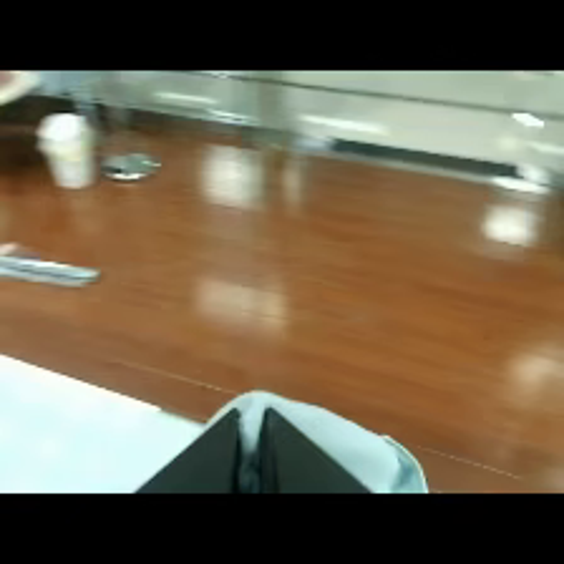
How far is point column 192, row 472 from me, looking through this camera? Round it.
14 centimeters
